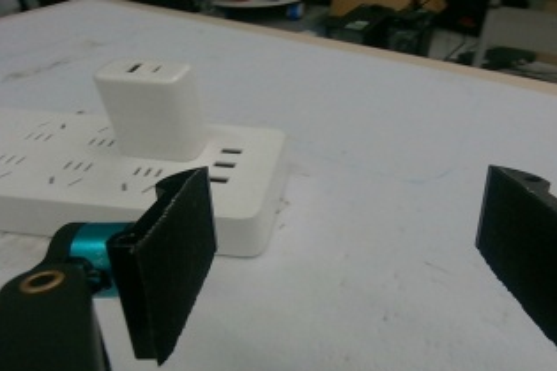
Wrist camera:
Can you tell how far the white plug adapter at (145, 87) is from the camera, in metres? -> 0.192
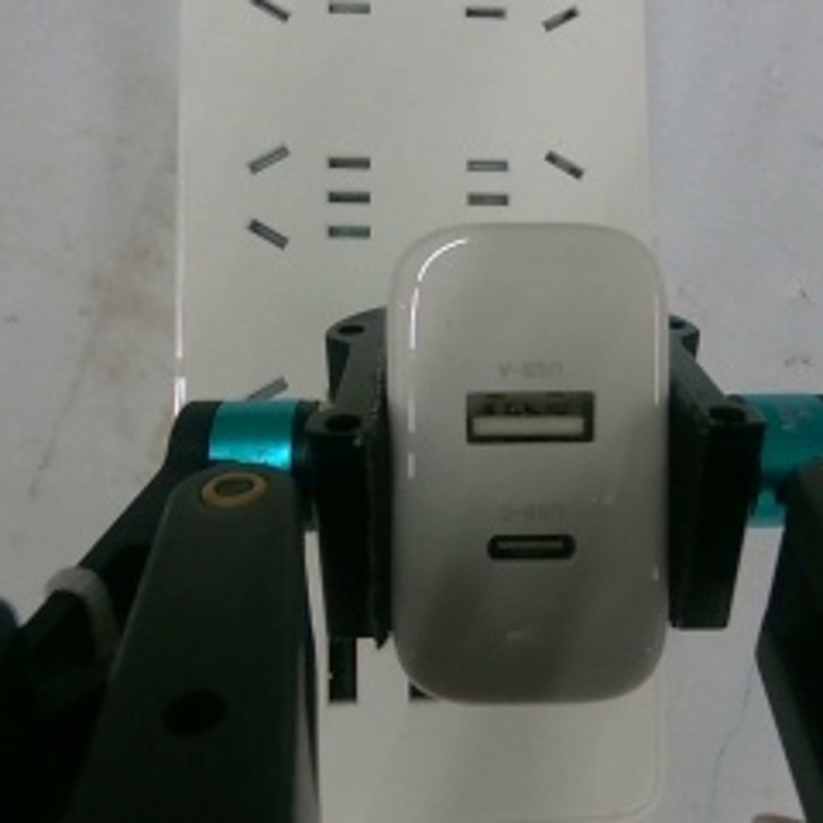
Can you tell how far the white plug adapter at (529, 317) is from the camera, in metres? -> 0.088
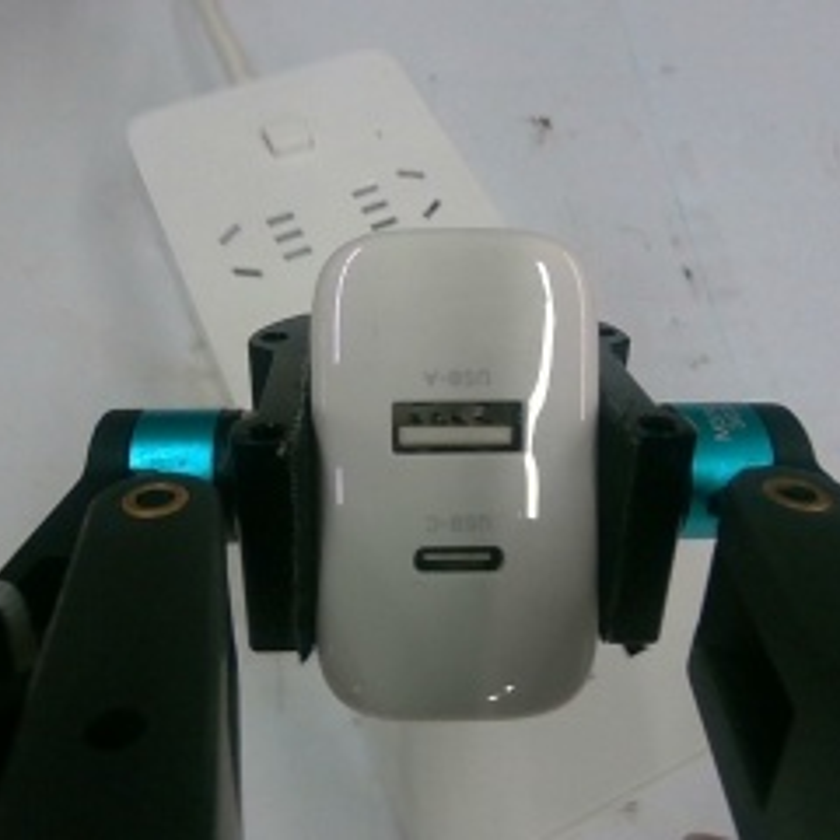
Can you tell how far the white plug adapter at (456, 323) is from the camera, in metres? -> 0.090
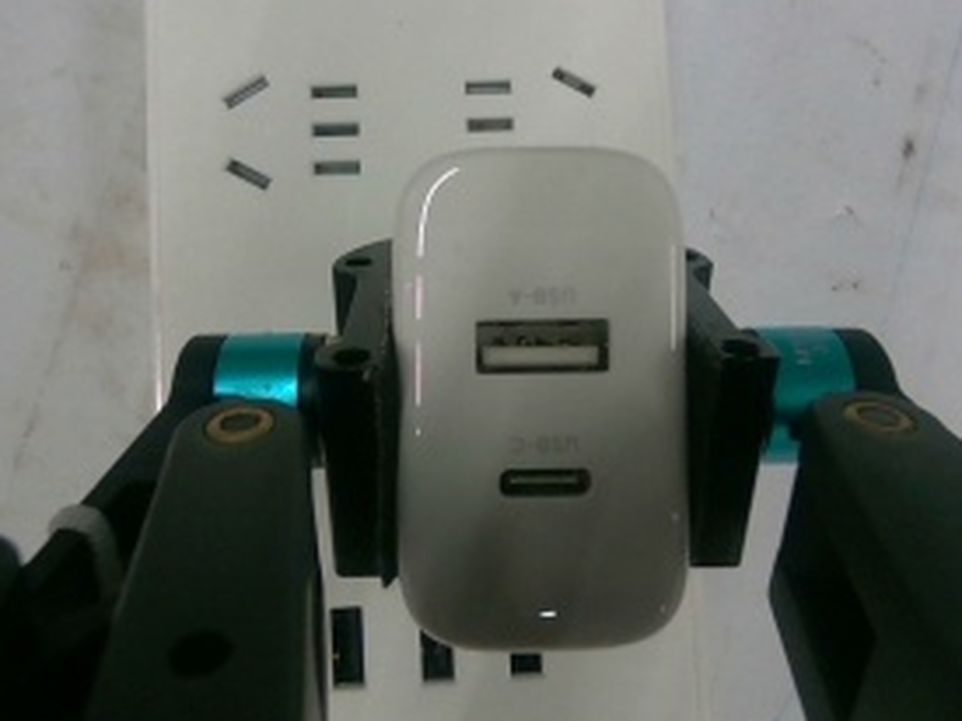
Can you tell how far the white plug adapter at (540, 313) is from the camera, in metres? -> 0.087
